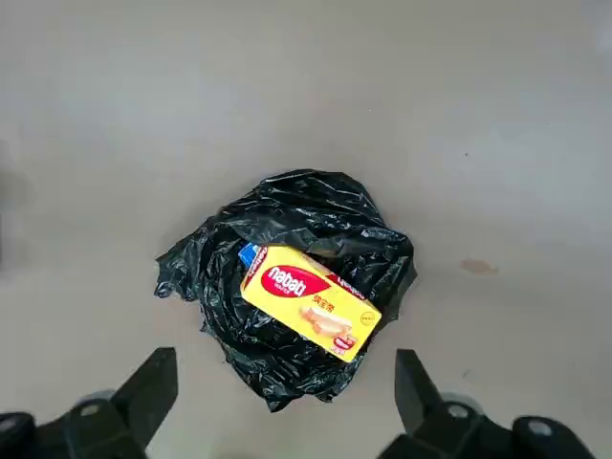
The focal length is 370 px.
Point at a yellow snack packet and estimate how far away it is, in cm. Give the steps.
Position in the image: (311, 300)
Endpoints: (251, 262), (368, 337)
Size in pixels = √((368 − 251)² + (337 − 262)²) = 139 px
Physical size ≈ 21.1 cm
Depth = focal length × physical size / size in pixels = 370 × 21.1 / 139 = 56.2 cm
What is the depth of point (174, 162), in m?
0.59
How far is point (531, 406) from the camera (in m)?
0.71
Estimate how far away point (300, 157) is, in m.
0.59
